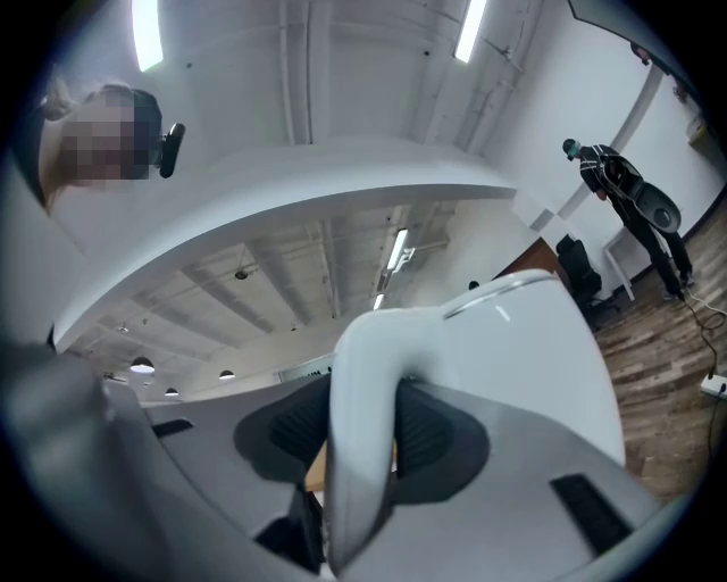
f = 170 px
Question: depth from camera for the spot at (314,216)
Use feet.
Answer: 4.1

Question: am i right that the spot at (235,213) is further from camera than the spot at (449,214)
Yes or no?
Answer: no

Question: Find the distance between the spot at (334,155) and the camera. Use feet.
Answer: 5.1

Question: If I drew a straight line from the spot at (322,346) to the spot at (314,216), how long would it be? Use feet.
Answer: 20.2

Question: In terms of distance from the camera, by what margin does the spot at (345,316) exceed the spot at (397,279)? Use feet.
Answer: 7.6

